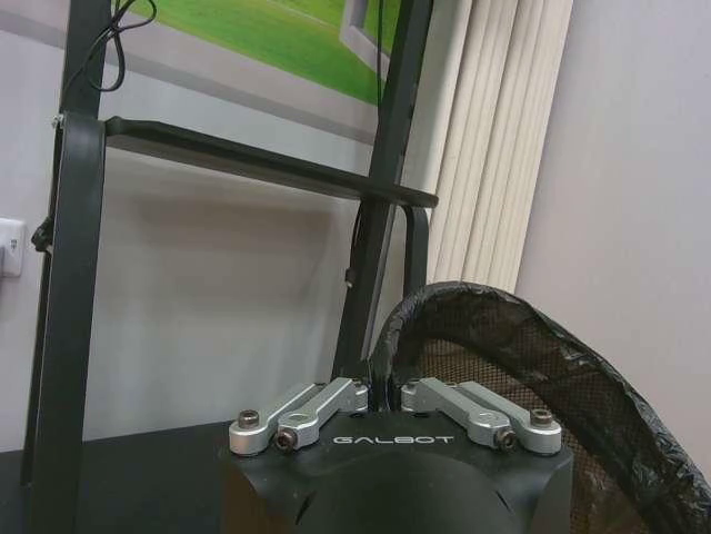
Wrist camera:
- Camera-to-point at (670, 244) range? Reply in plain English.
- The point at (670, 244) sits about 0.891 metres away.
- Camera-to-point at (112, 319) range? Reply in plain English.
- The point at (112, 319) sits about 0.742 metres away.
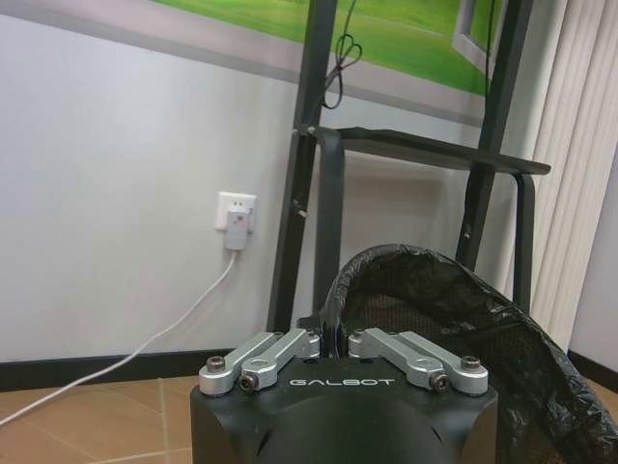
- Camera-to-point at (173, 353) range? Reply in plain English.
- The point at (173, 353) sits about 0.860 metres away.
- Camera-to-point at (456, 175) range? Reply in plain English.
- The point at (456, 175) sits about 1.080 metres away.
